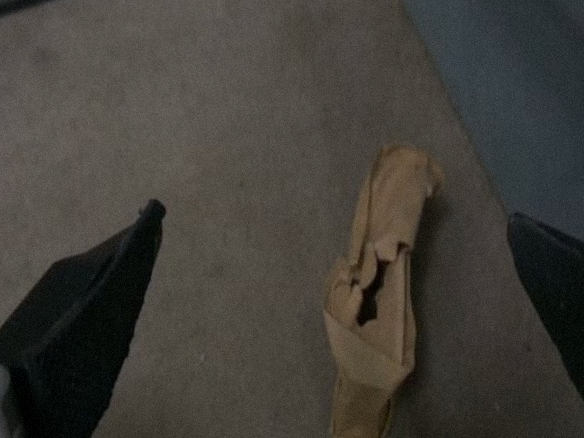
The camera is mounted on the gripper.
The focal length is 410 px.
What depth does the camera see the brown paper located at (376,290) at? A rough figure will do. ~277 mm
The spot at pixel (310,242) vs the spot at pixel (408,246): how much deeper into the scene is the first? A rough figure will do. ~93 mm
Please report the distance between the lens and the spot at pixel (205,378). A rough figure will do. ~323 mm
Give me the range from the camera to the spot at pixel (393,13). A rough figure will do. ~509 mm
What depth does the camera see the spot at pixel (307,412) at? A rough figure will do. ~296 mm
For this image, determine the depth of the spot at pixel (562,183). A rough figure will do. ~248 mm
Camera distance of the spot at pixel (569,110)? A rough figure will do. ~220 mm
